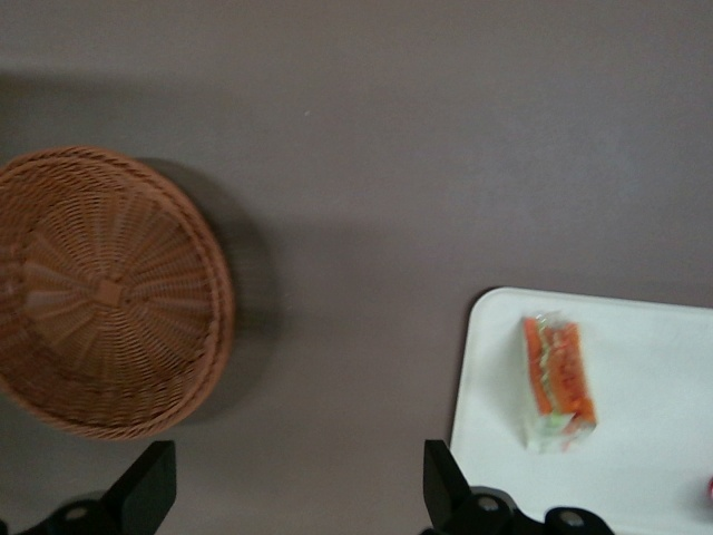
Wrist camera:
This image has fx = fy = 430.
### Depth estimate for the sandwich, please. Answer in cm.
40.5cm.

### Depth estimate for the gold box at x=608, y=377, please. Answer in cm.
No gold box in view.

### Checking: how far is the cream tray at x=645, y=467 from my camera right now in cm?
44.9cm.

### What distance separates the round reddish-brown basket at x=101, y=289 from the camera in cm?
45.2cm.

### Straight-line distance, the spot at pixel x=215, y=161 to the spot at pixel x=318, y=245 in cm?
13.4cm.

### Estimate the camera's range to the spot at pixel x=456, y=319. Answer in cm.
44.3cm.

